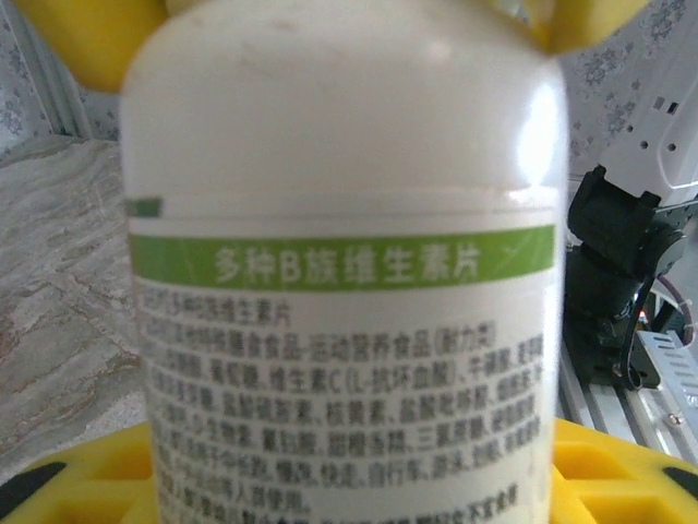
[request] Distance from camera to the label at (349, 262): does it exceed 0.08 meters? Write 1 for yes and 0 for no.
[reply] 0
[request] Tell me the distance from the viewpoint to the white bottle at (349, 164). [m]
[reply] 0.042 meters
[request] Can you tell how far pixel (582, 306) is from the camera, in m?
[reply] 0.417 meters
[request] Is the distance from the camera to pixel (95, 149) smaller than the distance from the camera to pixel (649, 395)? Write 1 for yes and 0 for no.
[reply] 0
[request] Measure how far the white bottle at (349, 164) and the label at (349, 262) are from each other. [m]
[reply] 0.010 meters
